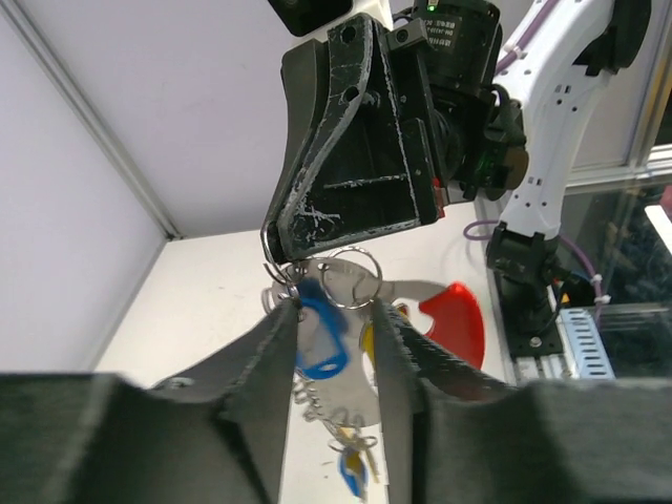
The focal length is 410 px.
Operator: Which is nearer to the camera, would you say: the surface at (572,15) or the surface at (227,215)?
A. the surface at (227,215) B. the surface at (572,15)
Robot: B.
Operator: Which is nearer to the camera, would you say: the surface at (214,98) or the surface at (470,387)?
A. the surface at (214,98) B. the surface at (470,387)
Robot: B.
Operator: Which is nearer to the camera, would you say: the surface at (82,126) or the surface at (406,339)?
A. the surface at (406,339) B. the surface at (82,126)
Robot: A.
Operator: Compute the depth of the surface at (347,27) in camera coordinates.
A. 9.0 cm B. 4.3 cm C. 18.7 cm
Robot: C.
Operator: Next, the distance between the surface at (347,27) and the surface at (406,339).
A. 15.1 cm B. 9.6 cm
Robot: A.
